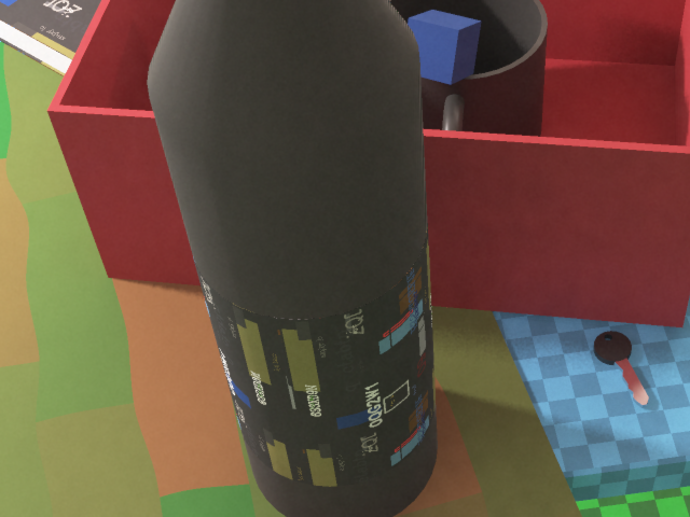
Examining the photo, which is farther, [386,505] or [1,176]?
[1,176]

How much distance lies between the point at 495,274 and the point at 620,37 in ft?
0.67

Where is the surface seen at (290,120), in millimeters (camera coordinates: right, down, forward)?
(-16, -41, 353)

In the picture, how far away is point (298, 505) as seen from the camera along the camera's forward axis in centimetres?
52.3

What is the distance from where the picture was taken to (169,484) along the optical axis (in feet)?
1.82

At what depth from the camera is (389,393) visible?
18.31 inches

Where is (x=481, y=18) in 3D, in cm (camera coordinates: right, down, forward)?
(7.8, -13.7, 68.0)

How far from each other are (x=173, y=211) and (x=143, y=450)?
0.383ft

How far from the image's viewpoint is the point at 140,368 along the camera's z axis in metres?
0.60

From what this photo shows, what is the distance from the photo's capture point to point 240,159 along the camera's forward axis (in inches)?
14.13

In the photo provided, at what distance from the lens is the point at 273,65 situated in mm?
347

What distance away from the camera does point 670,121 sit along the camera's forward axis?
68.1 cm

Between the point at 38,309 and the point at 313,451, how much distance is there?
8.51 inches

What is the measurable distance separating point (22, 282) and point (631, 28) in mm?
375

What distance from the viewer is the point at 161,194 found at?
1.910 feet

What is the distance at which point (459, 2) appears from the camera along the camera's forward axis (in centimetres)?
67.5

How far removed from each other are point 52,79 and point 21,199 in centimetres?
10.4

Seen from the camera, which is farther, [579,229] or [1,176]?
[1,176]

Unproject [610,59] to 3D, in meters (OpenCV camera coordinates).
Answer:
(0.160, -0.120, 0.716)

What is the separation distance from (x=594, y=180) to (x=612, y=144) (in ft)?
0.07
